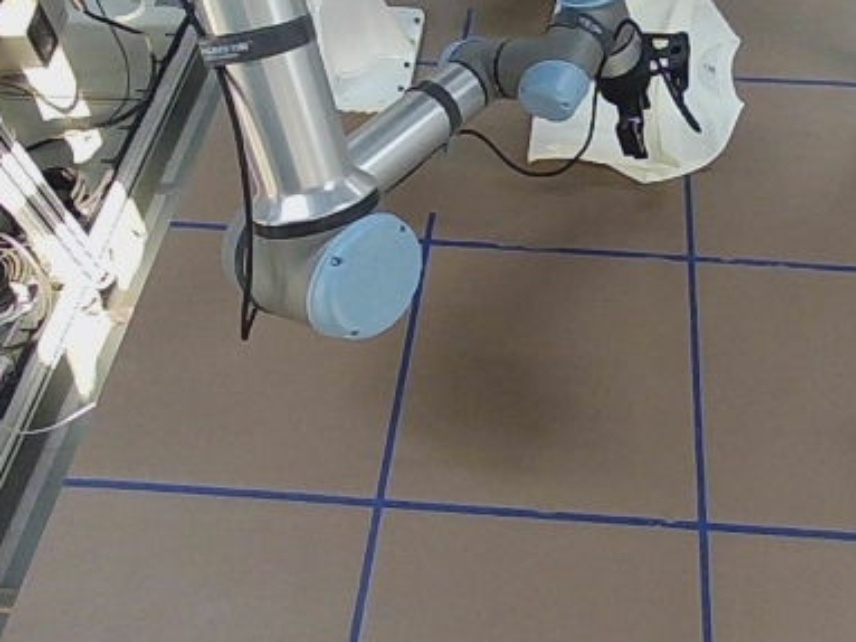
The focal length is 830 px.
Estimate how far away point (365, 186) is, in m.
0.728
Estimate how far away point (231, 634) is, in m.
0.935
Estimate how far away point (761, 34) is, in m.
1.525
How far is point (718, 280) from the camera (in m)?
1.214
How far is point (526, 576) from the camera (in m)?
0.972
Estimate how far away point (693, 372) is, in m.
1.126
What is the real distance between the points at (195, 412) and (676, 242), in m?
0.720
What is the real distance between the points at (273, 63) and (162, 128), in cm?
191.0
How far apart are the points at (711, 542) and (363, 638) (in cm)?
42.1
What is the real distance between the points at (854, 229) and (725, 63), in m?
0.400
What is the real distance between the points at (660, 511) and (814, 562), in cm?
18.8
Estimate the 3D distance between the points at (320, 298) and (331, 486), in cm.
41.2
